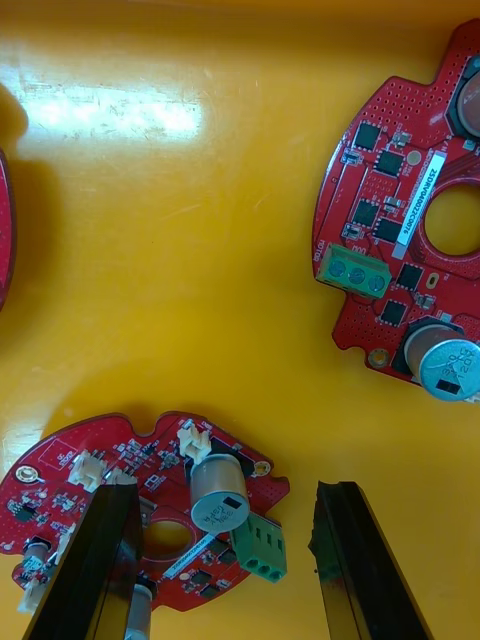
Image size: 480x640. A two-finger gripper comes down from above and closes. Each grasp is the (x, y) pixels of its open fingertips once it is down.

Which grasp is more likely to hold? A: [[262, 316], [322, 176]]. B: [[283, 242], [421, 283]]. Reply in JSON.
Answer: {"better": "B", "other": "slips"}

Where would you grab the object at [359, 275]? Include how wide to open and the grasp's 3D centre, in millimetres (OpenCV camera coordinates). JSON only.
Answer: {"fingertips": [[332, 326], [368, 207]], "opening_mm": 32, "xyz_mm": [31, -11, 104]}

